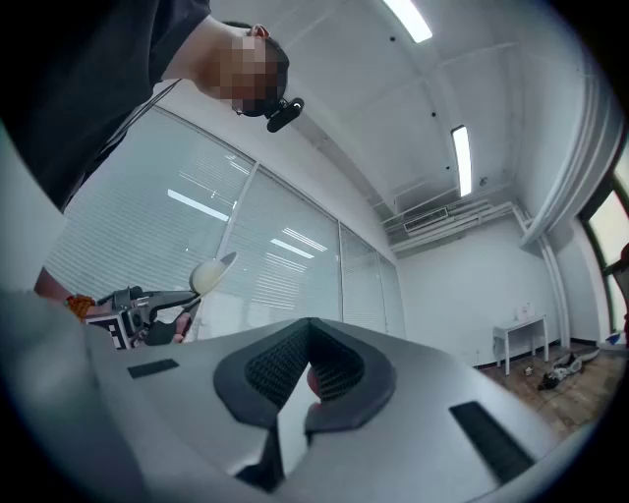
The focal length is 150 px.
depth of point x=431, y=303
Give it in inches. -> 89.8in
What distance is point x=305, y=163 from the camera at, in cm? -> 161.4cm
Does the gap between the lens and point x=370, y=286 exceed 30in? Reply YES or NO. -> YES
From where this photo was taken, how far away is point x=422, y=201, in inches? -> 96.2in
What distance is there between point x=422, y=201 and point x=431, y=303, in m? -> 1.948m
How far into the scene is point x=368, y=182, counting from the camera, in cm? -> 241.6cm
